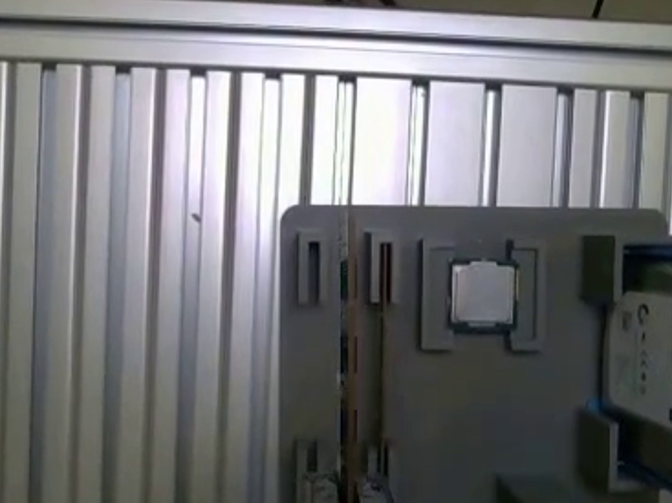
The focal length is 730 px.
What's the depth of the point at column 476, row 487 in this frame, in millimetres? around 389 mm
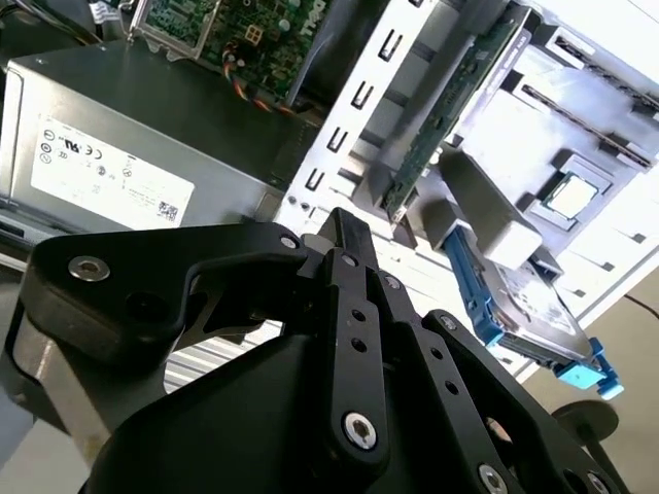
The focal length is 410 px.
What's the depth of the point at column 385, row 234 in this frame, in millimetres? around 286 mm
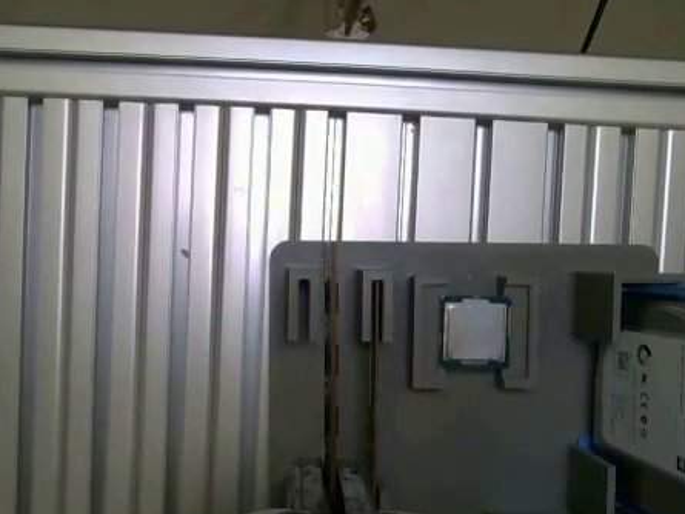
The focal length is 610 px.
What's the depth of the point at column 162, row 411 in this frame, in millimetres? around 313 mm
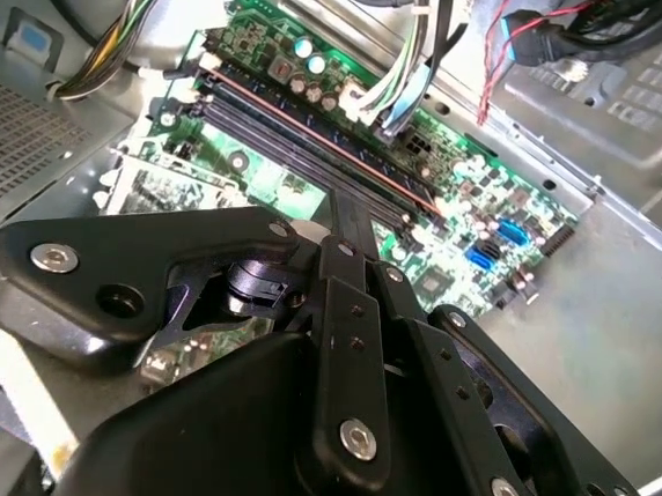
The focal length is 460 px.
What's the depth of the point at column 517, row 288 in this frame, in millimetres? around 295 mm
